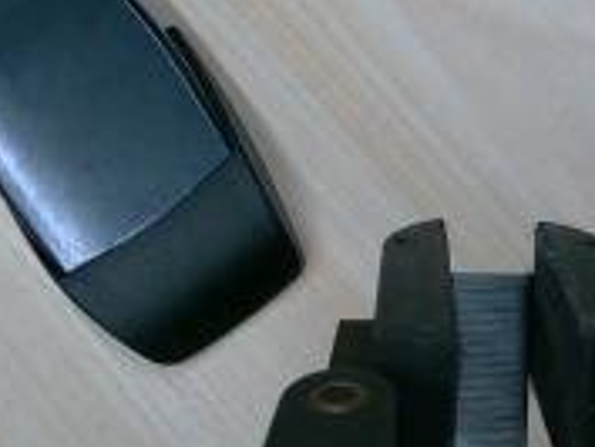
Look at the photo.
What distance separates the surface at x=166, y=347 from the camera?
Around 15.7cm.

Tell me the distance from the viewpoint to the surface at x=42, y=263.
Approximately 16.1cm.

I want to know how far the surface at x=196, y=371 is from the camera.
It's 16.3cm away.

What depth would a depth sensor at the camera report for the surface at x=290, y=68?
Somewhere near 16.9cm.

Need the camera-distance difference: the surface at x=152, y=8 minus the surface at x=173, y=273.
2.5cm behind.

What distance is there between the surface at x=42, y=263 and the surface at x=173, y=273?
Just about 2.8cm.

